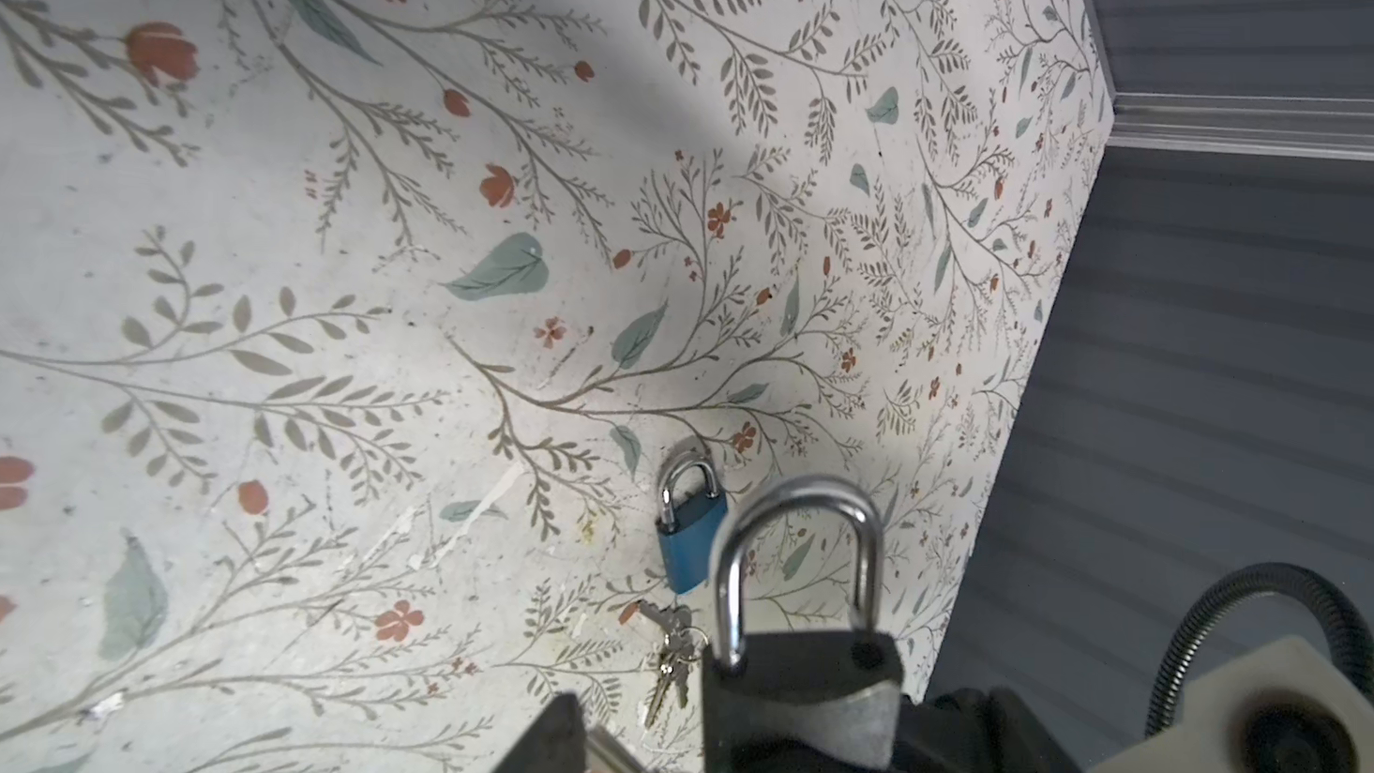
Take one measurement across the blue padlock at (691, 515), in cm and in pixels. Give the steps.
Physical size ~ 6.4 cm
Edges: (690, 589), (693, 447)
Apparent size = sqrt((693 - 690)**2 + (589 - 447)**2) = 142 px
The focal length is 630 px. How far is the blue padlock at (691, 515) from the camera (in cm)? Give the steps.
Depth = focal length * physical size / apparent size = 630 * 6.4 / 142 = 28.4 cm
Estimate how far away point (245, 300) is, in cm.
15.8
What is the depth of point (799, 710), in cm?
9.5
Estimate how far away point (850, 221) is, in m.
0.345
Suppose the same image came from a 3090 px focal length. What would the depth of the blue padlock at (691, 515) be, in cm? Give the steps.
Depth = focal length * physical size / apparent size = 3090 * 6.4 / 142 = 139.3 cm
